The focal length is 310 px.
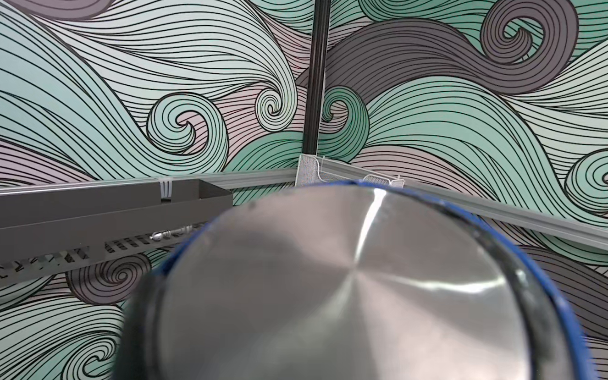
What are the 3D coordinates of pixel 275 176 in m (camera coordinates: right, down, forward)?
(-0.066, -0.030, 0.783)

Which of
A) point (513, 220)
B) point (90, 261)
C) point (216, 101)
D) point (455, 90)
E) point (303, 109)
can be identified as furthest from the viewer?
point (303, 109)

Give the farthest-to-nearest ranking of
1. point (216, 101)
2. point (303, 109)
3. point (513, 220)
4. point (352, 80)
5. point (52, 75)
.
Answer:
point (303, 109), point (352, 80), point (216, 101), point (513, 220), point (52, 75)

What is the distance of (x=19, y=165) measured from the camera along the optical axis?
0.478 metres

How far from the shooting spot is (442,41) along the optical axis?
0.587m

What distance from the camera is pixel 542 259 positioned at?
20.26 inches

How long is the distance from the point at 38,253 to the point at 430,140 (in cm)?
63.3

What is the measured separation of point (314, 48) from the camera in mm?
779

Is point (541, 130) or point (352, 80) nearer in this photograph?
point (541, 130)

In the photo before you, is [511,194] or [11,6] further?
[511,194]

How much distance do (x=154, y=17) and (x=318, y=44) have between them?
0.370 m

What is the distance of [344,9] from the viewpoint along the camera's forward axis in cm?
73.1

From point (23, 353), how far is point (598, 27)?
1009mm

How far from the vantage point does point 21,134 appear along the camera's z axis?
1.547 ft

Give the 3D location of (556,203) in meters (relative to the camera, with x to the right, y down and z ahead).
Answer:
(0.447, 0.022, 0.488)

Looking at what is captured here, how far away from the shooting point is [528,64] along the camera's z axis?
490mm

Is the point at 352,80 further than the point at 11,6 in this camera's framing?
Yes

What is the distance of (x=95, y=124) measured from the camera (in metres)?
0.525

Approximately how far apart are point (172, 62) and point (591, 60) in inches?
27.58

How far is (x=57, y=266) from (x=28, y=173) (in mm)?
169

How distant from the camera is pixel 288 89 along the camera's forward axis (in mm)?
772

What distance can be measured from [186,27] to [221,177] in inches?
10.55

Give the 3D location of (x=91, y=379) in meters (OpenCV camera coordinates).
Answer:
(-0.375, 0.318, 0.611)
